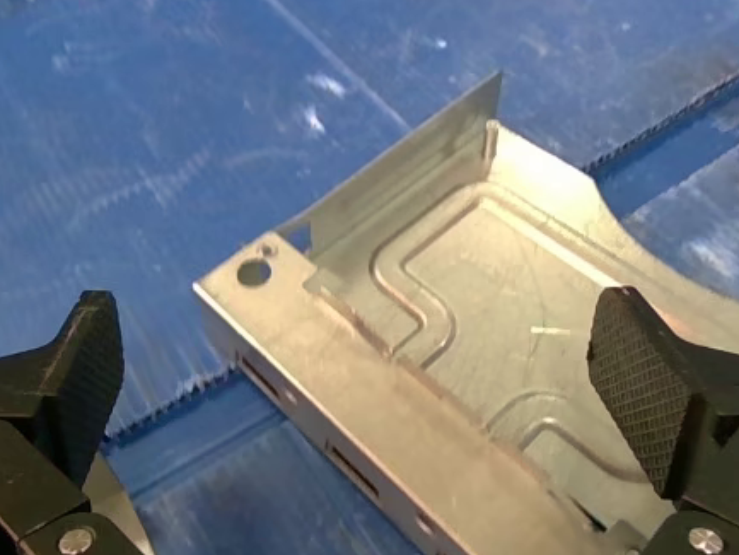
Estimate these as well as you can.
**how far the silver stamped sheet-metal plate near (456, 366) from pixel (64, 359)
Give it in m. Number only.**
0.095

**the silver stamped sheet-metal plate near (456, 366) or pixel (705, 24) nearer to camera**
silver stamped sheet-metal plate near (456, 366)

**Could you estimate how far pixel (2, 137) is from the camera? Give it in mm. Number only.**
243

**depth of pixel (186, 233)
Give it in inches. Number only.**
8.5

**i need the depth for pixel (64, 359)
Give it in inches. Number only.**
4.9

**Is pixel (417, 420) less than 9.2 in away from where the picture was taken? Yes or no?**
Yes

